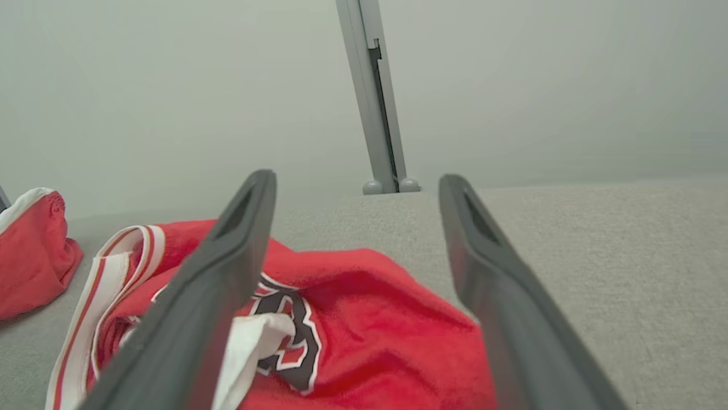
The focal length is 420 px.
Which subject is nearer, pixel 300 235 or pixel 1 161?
pixel 300 235

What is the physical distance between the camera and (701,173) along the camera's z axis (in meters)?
0.644

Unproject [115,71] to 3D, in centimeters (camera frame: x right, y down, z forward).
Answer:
(-49.9, -26.6, 80.0)

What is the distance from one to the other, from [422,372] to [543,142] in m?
0.578

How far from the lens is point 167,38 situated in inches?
29.14

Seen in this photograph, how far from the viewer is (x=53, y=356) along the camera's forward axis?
339mm

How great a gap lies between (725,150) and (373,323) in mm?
690

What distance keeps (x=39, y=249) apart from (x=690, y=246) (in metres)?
0.578

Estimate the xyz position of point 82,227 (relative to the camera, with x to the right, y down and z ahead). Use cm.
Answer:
(-39.9, 3.2, 58.6)

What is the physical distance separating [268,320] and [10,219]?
1.204ft

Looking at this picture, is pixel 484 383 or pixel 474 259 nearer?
pixel 474 259

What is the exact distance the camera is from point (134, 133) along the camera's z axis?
865 mm

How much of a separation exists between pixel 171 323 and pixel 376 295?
0.176m

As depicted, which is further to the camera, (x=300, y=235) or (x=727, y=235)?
(x=300, y=235)

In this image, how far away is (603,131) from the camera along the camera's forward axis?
25.57 inches

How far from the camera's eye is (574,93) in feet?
2.071

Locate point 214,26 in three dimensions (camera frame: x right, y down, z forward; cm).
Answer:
(-26.6, -31.7, 70.8)

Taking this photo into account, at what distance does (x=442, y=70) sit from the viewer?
2.169ft

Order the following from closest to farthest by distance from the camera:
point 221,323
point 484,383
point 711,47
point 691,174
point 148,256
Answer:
point 221,323, point 484,383, point 148,256, point 711,47, point 691,174

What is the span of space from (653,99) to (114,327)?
2.376 feet

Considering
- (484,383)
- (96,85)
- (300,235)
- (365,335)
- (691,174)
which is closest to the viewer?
(484,383)

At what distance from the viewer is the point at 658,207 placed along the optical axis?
1.191 feet

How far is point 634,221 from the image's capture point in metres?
0.350
